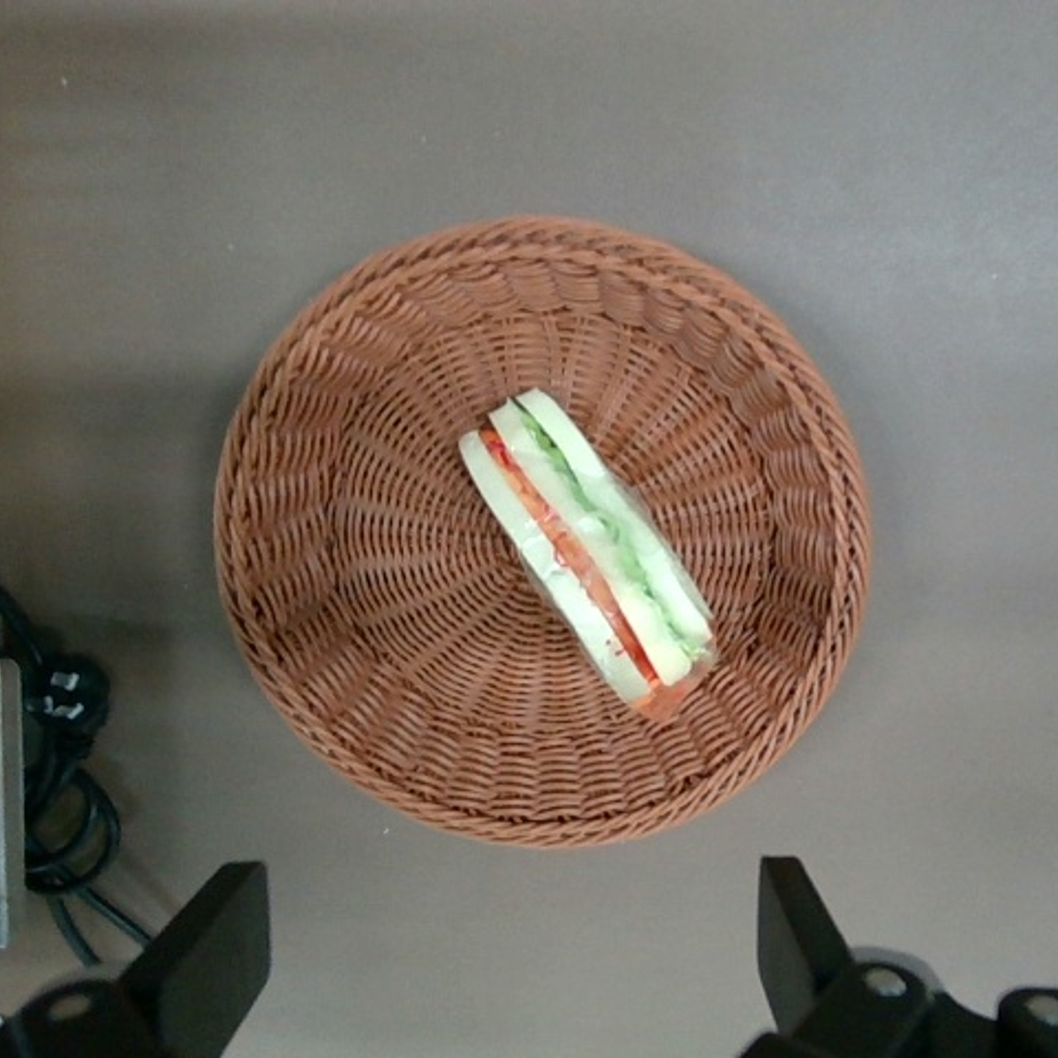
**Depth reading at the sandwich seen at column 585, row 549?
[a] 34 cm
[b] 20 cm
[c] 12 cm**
a

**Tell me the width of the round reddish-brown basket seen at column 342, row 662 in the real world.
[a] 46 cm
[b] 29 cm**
b

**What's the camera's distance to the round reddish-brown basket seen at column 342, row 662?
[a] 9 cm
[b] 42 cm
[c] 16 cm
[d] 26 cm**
b

